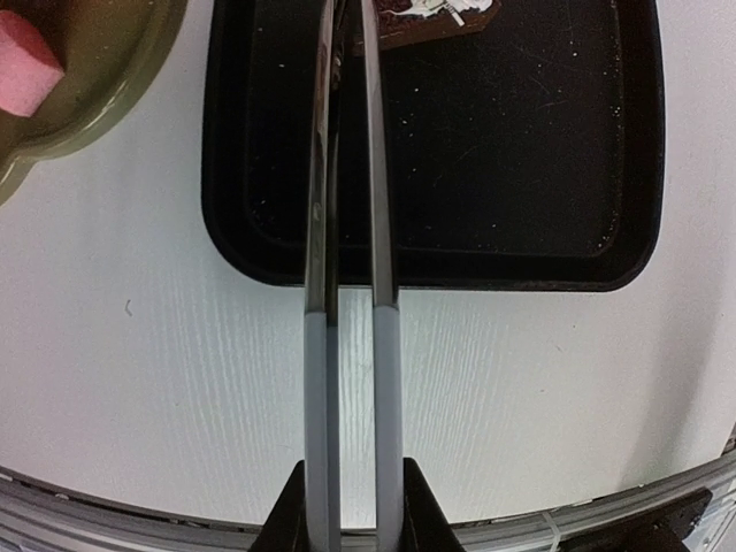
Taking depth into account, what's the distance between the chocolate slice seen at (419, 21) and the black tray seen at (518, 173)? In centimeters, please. 9.3 centimetres.
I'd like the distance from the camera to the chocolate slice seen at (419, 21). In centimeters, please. 14.6 centimetres.
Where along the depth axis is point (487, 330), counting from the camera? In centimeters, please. 21.1 centimetres.
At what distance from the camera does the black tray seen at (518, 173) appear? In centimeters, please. 19.2 centimetres.
